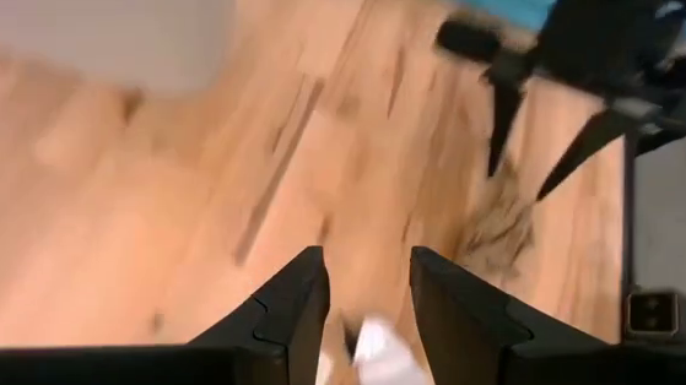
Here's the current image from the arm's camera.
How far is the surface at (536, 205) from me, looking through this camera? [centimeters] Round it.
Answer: Approximately 42 cm.
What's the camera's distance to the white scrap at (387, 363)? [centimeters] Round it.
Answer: The depth is 29 cm.
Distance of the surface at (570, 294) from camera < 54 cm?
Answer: yes
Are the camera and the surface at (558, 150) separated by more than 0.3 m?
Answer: yes
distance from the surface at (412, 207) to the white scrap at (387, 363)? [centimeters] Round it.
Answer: Straight line: 14 cm.
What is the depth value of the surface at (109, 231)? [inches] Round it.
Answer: Approximately 11 in.
